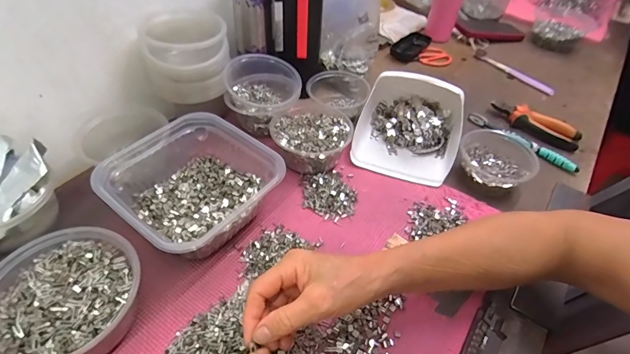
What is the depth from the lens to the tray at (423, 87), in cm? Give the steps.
Edges: (423, 74), (395, 177)
Actual size parallel to the image plane ≈ 16.6 cm
Size in pixels = sqrt((423 - 395)^2 + (177 - 74)^2) = 107 px
Focal length ≈ 370 px
Distance from the camera = focal length * actual size / size in pixels = 370 * 16.6 / 107 = 57.4 cm
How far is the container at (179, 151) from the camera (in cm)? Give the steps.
Edges: (238, 128), (142, 236)
Actual size parallel to the image plane ≈ 18.1 cm
Size in pixels = sqrt((238 - 142)^2 + (236 - 128)^2) = 144 px
Distance from the camera = focal length * actual size / size in pixels = 370 * 18.1 / 144 = 46.5 cm
